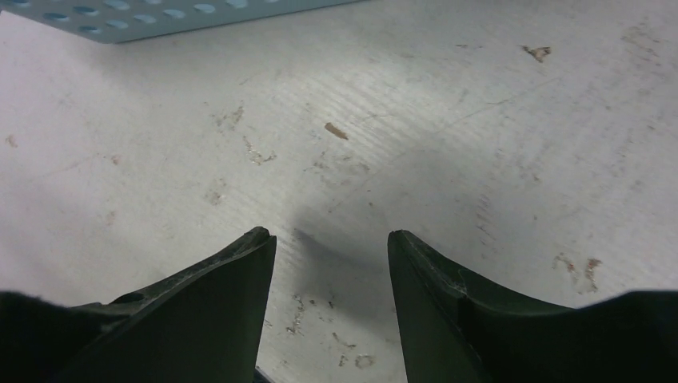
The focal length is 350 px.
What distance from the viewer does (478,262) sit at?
0.16m

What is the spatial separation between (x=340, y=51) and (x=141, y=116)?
0.11 metres

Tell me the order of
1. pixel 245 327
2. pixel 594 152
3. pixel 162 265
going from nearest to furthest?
pixel 245 327 < pixel 594 152 < pixel 162 265

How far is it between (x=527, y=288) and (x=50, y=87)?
269 mm

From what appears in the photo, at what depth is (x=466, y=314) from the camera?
0.06 m

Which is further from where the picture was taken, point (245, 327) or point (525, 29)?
point (525, 29)

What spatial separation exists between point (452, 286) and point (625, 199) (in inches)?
4.47

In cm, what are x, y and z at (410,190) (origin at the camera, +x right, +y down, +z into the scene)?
(3.4, 0.0, 16.0)

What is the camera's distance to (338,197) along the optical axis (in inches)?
6.55

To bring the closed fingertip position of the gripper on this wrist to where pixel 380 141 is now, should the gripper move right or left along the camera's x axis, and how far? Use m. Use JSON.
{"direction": "right", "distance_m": 0.023}

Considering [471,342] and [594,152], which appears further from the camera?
[594,152]

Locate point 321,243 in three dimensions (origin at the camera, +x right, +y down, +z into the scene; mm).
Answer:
(-8, 26, 170)

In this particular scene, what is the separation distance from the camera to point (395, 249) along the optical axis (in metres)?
0.14

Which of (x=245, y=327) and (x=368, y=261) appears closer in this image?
(x=245, y=327)

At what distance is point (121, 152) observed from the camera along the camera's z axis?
188mm

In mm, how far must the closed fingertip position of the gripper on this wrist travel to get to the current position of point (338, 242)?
20

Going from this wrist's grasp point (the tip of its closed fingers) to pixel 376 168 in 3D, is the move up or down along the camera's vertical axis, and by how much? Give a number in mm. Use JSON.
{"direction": "up", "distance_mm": 29}

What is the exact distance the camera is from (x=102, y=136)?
18.9cm

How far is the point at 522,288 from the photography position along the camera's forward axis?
0.15 m

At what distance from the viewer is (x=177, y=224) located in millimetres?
184

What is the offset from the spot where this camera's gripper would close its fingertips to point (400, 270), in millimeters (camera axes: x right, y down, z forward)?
(26, 10, -25)

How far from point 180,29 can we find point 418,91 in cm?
12.0

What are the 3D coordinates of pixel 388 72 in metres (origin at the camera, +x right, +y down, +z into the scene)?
(0.024, -0.054, 0.157)

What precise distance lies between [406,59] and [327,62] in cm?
3.6

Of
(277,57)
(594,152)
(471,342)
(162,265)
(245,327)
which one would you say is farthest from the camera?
(162,265)

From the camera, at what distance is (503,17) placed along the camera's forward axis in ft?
0.48

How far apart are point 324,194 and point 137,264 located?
0.11 meters
